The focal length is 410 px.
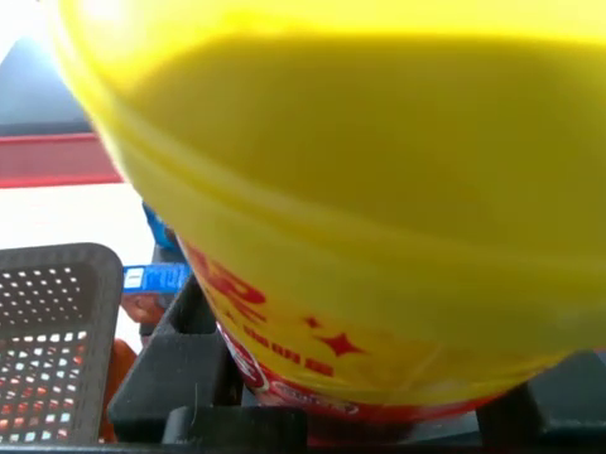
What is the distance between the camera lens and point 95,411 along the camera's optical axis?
0.780ft

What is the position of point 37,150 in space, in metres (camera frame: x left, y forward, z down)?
(0.192, 0.302, -0.055)

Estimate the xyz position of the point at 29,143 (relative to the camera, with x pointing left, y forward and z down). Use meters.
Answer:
(0.196, 0.300, -0.060)

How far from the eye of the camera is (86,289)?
0.30m

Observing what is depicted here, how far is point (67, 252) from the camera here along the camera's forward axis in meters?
0.29

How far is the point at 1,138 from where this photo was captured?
0.30m

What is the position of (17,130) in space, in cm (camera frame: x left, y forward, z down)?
(20.5, 30.0, -6.9)

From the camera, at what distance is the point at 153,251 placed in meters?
0.65

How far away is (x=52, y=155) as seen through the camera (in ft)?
0.99

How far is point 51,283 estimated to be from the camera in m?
0.30

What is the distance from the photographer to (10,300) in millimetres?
308

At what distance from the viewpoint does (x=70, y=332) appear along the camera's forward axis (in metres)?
0.33
